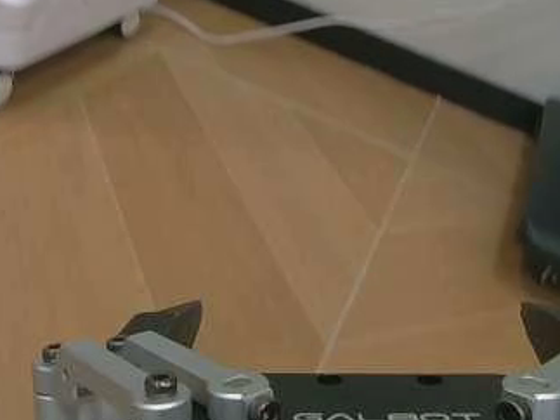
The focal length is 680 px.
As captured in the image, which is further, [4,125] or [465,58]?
[465,58]

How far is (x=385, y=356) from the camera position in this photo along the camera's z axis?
0.61 metres

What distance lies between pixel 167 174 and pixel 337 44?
478mm

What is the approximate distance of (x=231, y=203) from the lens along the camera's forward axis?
72.2cm

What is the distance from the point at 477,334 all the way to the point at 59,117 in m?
0.50

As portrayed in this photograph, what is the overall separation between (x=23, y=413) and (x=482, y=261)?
1.619 ft

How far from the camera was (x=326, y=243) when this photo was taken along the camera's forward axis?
0.71m

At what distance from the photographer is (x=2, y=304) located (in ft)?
1.79

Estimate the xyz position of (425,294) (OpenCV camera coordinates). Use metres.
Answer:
(0.149, 0.085, 0.686)

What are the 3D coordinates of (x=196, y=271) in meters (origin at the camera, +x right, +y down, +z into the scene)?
(-0.074, 0.055, 0.629)

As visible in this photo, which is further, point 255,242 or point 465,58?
point 465,58

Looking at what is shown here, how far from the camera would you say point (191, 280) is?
62.1cm

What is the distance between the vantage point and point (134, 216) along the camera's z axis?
0.67 m

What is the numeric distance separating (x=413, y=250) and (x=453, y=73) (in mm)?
429

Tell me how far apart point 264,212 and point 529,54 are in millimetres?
546

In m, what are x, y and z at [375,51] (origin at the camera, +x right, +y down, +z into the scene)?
(0.155, -0.258, 1.075)

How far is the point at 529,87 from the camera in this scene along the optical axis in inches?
40.48

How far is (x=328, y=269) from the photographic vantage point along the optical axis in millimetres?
678

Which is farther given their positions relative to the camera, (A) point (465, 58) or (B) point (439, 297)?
(A) point (465, 58)

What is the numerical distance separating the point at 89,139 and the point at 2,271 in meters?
0.21

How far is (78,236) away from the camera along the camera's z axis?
0.62 metres
